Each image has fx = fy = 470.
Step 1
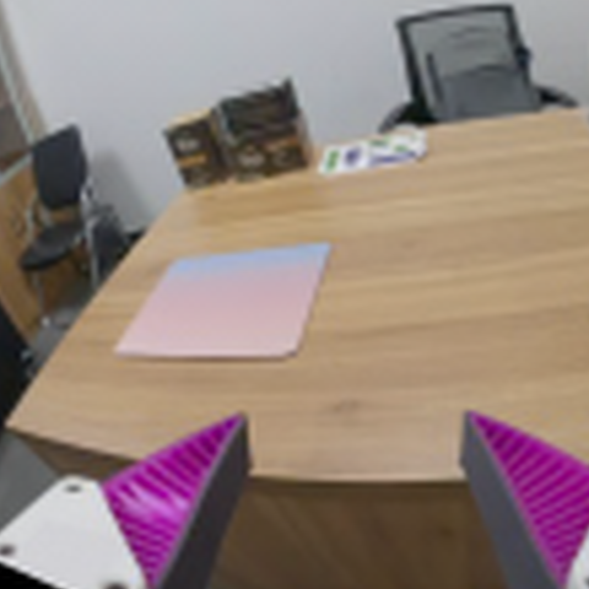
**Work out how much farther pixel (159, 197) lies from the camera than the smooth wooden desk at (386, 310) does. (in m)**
2.04 m

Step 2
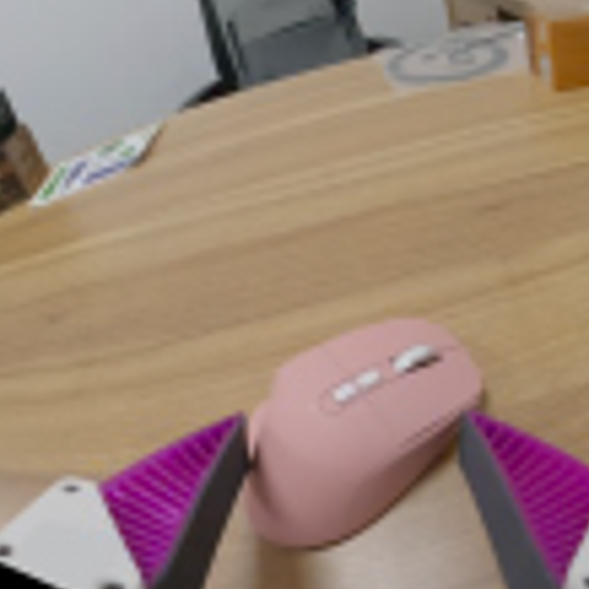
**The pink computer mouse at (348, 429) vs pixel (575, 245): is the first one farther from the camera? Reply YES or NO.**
NO

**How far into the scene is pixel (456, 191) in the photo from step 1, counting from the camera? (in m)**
0.65 m

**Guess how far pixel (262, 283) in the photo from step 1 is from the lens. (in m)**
0.61 m

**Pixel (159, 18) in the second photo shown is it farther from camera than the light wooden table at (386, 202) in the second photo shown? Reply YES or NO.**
YES

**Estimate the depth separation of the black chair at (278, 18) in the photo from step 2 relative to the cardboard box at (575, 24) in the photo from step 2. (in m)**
0.73 m

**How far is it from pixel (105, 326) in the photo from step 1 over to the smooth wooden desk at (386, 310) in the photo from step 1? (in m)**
0.40 m

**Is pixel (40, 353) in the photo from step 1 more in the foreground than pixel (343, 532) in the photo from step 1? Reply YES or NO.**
NO

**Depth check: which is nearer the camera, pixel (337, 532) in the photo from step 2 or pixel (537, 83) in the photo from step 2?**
pixel (337, 532) in the photo from step 2

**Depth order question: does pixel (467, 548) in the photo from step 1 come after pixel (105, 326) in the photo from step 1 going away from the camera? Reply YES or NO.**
NO

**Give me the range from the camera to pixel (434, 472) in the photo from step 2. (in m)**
0.19 m

